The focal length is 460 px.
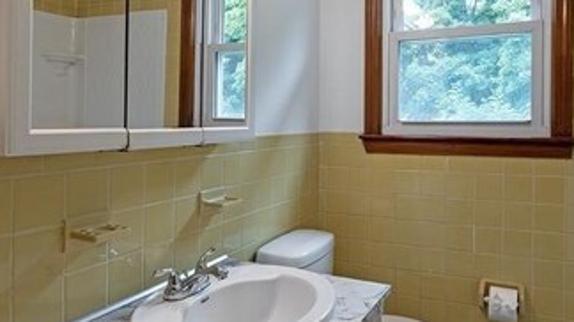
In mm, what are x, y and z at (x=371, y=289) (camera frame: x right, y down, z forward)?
(257, 373, 1389)

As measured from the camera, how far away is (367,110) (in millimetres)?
2166

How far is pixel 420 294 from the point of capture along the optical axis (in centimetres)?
213

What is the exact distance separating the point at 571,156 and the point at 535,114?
0.72ft

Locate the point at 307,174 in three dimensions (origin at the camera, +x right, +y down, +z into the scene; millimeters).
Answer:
(108, 53, 2190)

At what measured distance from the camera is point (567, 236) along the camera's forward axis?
5.95 ft

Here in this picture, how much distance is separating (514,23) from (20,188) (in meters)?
1.86

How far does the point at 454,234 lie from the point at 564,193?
478 mm

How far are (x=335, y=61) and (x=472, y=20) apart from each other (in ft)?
2.16

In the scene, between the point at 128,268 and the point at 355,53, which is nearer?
the point at 128,268

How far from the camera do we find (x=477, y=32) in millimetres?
1940

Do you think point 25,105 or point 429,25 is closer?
point 25,105

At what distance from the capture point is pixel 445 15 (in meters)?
2.03

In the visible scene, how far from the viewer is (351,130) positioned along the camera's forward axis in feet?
7.28

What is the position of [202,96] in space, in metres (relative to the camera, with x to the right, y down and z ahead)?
(-0.25, -0.21, 1.44)

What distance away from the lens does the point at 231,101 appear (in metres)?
1.56

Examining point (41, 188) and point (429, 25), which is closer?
point (41, 188)

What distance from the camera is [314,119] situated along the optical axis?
7.34ft

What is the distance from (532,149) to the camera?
1.84 m

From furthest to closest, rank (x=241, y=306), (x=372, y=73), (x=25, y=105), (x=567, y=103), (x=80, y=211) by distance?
(x=372, y=73)
(x=567, y=103)
(x=241, y=306)
(x=80, y=211)
(x=25, y=105)

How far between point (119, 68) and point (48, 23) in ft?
0.66

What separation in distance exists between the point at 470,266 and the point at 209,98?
1.34 meters

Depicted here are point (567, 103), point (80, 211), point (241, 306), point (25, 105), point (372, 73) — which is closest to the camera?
point (25, 105)
